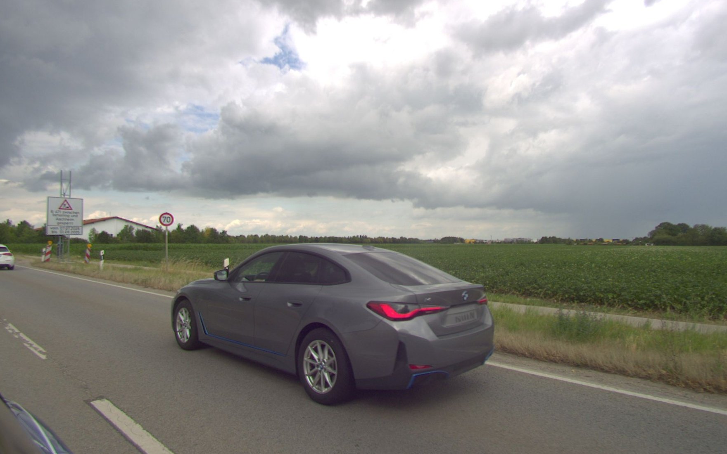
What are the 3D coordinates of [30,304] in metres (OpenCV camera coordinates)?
(-8.12, 1.84, 10.19)

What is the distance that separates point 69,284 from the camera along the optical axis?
52.5 feet

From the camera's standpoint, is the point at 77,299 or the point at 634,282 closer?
the point at 77,299

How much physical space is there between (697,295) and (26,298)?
1762cm

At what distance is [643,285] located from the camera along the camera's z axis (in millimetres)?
12153

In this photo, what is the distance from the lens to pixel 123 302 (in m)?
10.8

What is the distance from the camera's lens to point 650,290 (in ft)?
37.1

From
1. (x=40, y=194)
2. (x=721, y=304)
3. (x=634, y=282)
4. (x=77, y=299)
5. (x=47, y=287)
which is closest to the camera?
(x=721, y=304)

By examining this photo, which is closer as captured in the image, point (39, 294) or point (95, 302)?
point (95, 302)

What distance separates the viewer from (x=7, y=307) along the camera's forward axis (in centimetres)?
971

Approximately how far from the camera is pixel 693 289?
11664 mm

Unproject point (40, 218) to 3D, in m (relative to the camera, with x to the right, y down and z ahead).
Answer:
(-21.04, -0.50, 27.26)

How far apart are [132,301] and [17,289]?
616 cm

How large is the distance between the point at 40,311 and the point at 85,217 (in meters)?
23.5

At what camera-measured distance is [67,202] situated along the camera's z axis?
1116 inches

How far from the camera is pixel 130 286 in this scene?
15.0m

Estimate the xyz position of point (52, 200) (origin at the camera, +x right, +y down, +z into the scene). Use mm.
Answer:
(-20646, -1689, 27761)

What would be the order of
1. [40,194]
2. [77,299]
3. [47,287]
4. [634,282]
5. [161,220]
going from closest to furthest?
1. [77,299]
2. [634,282]
3. [47,287]
4. [161,220]
5. [40,194]

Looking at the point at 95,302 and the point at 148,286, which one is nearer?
the point at 95,302

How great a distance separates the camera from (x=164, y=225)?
59.1 ft

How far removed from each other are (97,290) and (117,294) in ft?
6.53

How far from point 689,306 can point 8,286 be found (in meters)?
21.4

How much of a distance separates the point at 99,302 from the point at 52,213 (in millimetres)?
22290
